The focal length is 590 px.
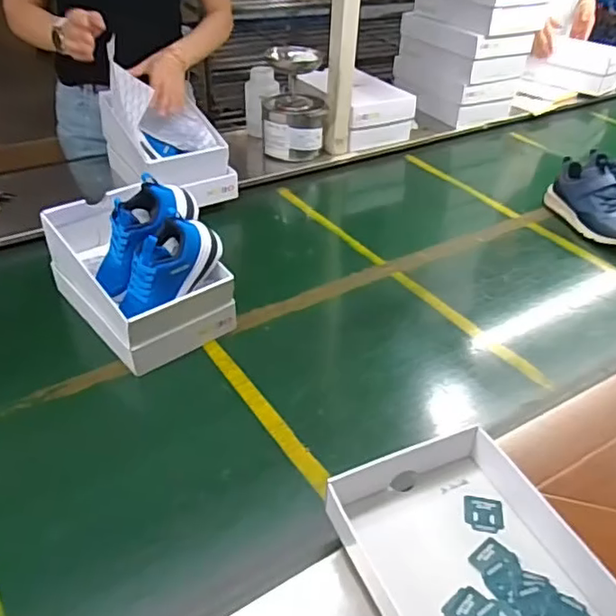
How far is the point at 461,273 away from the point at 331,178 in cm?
38.6

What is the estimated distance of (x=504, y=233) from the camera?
1.185 meters

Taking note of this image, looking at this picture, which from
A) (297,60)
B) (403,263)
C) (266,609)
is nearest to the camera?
(266,609)

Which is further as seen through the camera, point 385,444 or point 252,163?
point 252,163

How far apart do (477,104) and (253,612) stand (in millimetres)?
1357

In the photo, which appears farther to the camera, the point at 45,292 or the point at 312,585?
the point at 45,292

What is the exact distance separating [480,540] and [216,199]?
80.0 cm

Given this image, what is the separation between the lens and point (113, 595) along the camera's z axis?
0.571 m

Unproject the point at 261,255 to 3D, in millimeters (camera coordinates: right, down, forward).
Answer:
(-112, -127, 1416)

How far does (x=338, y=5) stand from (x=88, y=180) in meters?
0.700

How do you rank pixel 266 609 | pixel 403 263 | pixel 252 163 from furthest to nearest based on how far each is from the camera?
pixel 252 163 → pixel 403 263 → pixel 266 609

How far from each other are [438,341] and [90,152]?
36.42 inches

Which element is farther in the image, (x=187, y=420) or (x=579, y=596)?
(x=187, y=420)

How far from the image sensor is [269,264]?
4.693ft

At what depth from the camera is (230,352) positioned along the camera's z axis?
858 mm

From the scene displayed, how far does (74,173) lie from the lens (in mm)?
1399

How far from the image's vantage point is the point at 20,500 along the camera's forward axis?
628 millimetres

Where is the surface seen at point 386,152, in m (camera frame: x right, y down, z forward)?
(0.193, -0.381, 1.437)

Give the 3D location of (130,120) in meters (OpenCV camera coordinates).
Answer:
(-0.307, -0.324, 1.011)

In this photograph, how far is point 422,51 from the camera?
154.5 cm

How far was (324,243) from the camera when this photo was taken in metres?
1.433

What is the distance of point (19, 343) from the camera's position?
105.3 centimetres

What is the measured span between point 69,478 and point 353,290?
0.514m
